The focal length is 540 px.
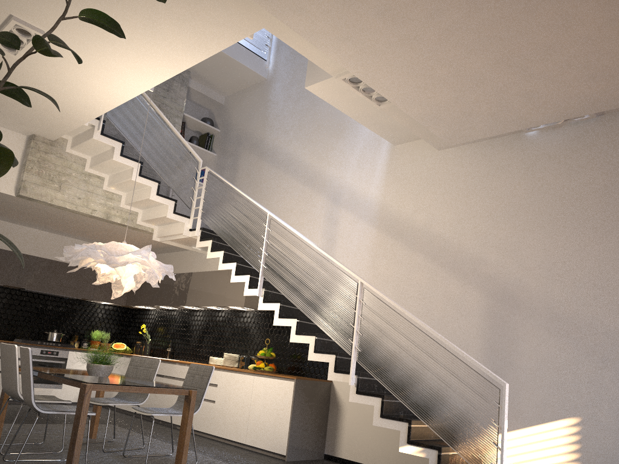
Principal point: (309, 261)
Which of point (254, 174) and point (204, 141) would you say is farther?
point (204, 141)

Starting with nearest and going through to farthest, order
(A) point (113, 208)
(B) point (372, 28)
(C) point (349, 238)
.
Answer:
(B) point (372, 28) → (C) point (349, 238) → (A) point (113, 208)

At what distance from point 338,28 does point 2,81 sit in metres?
2.53

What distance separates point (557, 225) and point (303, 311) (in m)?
2.57

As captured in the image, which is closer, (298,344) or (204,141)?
(298,344)

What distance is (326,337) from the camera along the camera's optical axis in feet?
18.1

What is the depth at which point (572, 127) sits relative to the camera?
5.02 m

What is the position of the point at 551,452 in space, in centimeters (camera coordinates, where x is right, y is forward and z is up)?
(205, 453, -162)

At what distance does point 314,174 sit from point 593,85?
3.82m

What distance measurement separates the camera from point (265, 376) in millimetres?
6293

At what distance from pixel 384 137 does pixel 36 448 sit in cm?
484

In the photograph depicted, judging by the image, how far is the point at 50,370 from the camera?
16.6 ft

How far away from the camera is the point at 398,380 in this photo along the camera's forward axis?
15.2ft

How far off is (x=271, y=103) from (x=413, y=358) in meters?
5.27

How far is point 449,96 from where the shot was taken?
4.60 m

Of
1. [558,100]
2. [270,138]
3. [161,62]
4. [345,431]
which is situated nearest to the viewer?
[558,100]

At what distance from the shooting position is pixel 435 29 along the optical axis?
3.76 meters

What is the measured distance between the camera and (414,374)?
4.52 meters

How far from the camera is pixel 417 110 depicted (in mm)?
4904

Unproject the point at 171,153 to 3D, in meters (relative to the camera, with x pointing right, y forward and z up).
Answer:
(-1.89, 7.31, 1.47)

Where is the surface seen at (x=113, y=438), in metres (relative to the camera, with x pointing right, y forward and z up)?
(-2.16, 5.91, -1.95)

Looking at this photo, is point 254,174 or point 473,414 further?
point 254,174

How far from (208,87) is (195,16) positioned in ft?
17.1
